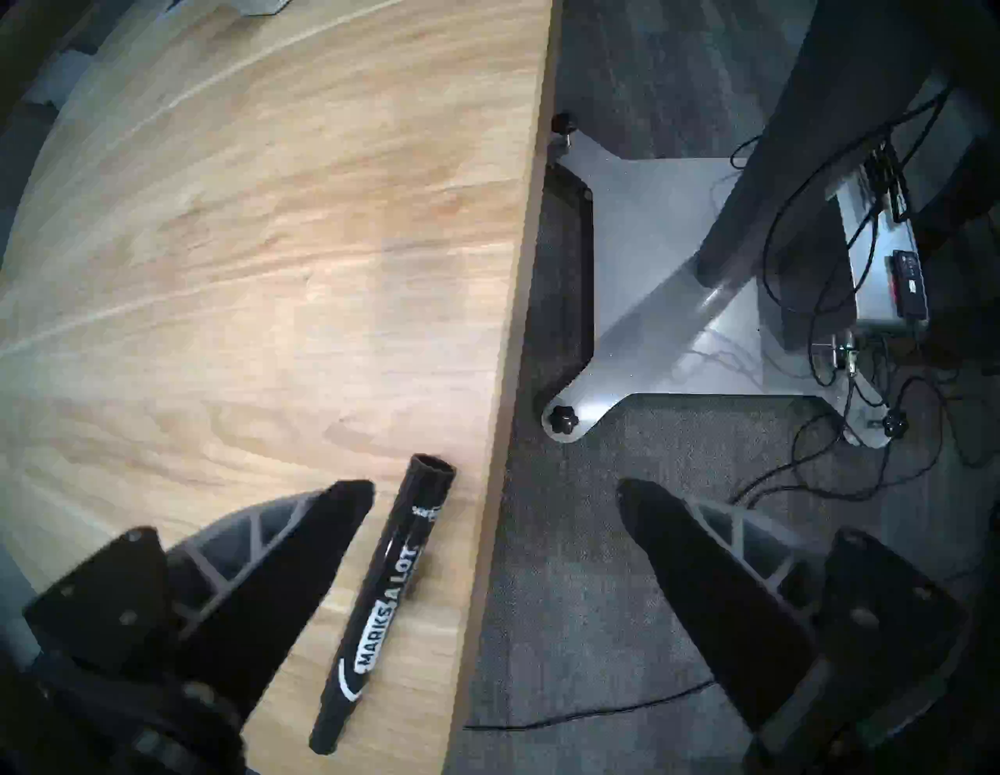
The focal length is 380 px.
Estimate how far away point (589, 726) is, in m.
0.784
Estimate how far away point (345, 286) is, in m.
0.184
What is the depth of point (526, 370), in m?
0.924
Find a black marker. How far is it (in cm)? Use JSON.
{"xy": [386, 600], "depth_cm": 14.6}
